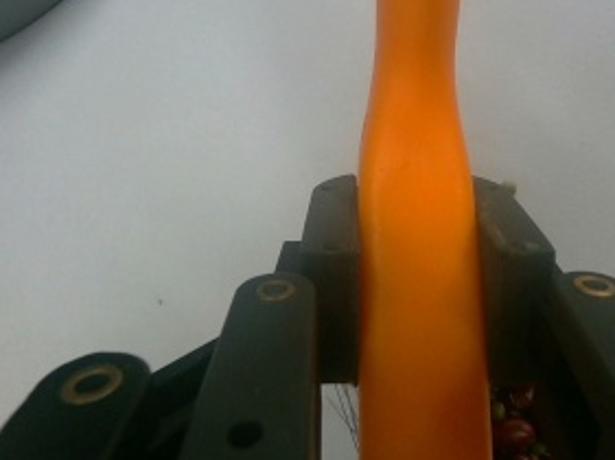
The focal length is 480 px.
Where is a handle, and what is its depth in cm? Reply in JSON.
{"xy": [419, 288], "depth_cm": 7.2}
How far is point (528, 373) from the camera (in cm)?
7.6
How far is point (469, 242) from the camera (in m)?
0.08
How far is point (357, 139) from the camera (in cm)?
16.8
